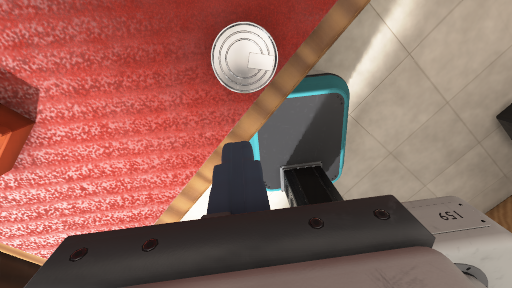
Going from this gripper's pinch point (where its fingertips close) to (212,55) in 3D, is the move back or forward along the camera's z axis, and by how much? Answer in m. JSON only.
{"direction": "forward", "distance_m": 0.045}

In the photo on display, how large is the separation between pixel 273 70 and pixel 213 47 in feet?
0.20

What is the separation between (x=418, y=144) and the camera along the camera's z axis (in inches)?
50.83

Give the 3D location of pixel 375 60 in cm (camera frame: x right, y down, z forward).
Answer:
(56.7, -39.6, 107.0)

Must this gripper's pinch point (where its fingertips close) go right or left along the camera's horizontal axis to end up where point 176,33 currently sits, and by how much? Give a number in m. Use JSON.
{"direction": "left", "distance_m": 0.091}

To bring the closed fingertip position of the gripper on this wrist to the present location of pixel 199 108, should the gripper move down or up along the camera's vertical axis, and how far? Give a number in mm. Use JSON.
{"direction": "up", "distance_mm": 60}

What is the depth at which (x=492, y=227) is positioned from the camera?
28.4 cm

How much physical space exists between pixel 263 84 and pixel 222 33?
0.06 meters

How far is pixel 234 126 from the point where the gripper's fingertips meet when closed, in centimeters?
19.8

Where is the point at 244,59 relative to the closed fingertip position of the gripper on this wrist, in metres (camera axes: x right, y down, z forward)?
(0.002, -0.088, 0.052)

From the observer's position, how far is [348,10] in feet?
1.01

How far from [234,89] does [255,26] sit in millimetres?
60

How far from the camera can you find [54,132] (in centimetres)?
33.4

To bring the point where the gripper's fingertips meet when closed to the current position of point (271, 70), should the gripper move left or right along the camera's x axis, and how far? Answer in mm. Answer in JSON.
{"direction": "right", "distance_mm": 28}

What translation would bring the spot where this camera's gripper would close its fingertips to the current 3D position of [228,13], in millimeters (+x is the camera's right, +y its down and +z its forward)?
(-23, -175, 127)

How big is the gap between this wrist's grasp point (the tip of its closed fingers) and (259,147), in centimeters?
74.3

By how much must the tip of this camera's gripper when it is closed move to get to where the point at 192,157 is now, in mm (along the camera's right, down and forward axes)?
(-92, 15, 208)

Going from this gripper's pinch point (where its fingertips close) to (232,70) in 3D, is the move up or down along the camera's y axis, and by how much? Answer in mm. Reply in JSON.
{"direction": "up", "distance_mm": 78}

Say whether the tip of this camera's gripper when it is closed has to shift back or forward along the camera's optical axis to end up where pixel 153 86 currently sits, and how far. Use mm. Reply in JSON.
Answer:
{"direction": "forward", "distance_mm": 156}

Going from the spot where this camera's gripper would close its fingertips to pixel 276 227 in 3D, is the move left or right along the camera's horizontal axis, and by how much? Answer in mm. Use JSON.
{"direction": "right", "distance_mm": 19}
